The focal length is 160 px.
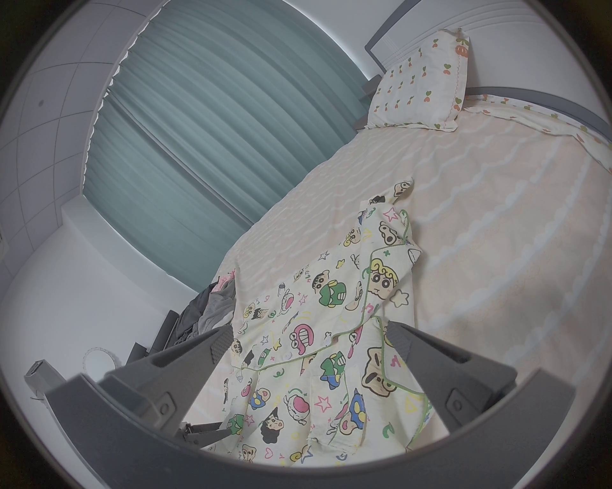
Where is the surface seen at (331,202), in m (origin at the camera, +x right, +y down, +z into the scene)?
(0.086, -0.142, 0.541)

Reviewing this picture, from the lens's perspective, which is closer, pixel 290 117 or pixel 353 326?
pixel 353 326

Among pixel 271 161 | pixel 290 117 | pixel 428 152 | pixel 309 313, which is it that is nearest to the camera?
pixel 309 313

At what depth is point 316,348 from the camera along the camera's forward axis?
0.233m

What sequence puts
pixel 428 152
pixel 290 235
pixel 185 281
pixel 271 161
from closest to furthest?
pixel 428 152 < pixel 290 235 < pixel 271 161 < pixel 185 281

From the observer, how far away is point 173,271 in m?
2.047

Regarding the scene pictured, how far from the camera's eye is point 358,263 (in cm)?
28.3

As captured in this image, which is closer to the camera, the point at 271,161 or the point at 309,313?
the point at 309,313

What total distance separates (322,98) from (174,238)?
2.241m

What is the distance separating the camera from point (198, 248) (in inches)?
73.95

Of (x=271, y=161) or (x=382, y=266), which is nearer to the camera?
(x=382, y=266)

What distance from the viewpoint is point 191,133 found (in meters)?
1.110

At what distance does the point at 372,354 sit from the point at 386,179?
1.329 feet

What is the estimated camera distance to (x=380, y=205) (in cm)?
25.2

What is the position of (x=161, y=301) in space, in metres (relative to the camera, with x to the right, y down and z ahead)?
(-2.012, 0.790, 1.772)

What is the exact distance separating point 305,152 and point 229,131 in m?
0.684

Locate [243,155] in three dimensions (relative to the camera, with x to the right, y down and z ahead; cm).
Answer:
(-54.7, -78.9, 129.3)

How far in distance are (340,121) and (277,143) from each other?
57.5cm

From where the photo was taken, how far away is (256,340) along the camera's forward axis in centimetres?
34.3

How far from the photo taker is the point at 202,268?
207.5 cm

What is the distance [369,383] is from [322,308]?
16.1 centimetres

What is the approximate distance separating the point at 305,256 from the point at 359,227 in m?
0.169

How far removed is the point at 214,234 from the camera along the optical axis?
5.826ft
